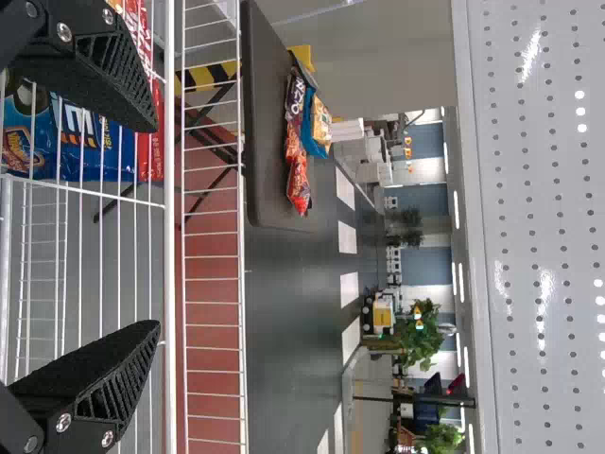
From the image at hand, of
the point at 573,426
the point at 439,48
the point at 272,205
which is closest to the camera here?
the point at 573,426

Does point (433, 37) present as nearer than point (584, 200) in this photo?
No

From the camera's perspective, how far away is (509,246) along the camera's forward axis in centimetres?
35.0

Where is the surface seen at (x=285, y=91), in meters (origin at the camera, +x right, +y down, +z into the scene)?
(-0.086, -0.532, 1.477)

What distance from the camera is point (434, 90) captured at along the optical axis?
2.04 meters

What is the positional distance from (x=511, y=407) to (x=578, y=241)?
0.538 feet

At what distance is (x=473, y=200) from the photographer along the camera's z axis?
0.36m

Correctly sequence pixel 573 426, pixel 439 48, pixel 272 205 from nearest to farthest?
1. pixel 573 426
2. pixel 272 205
3. pixel 439 48

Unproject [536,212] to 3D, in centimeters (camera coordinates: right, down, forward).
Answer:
(21.5, -1.2, 34.6)

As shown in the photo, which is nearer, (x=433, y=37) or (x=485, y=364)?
(x=485, y=364)

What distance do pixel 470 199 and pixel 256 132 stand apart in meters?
0.96

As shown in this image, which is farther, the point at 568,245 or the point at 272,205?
the point at 272,205

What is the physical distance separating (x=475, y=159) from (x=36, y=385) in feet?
1.22

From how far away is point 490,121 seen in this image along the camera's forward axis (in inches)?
14.25

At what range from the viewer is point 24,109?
37.7 cm

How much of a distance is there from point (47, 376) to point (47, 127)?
36.8 cm

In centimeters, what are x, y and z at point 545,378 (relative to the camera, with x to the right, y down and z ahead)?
(21.7, 14.0, 33.5)

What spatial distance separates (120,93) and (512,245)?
35.0 cm

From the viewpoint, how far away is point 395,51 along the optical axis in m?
1.67

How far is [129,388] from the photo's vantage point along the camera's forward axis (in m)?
0.13

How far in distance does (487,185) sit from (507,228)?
4.5 cm

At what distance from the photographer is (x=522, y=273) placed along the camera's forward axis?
346 millimetres

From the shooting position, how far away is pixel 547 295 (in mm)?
339
